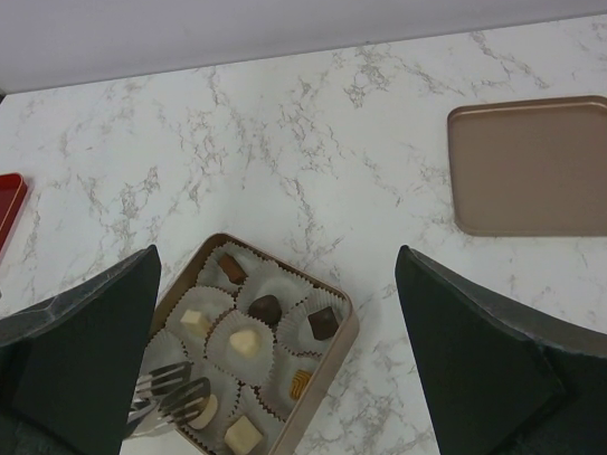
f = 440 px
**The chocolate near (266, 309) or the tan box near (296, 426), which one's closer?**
The tan box.

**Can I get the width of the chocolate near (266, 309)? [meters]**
Roughly 0.032 m.

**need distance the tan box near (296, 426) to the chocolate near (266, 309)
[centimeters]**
Roughly 11.9 cm.

